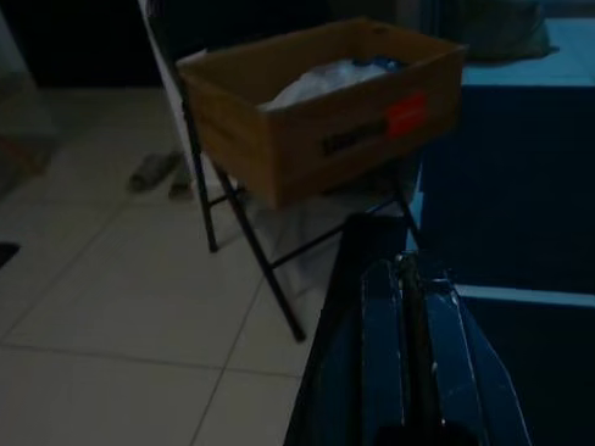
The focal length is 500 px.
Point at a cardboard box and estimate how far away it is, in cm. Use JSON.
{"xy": [301, 150], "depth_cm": 78.6}
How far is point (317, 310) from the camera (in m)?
1.16
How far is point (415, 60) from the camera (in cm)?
102.7
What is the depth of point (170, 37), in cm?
97.3
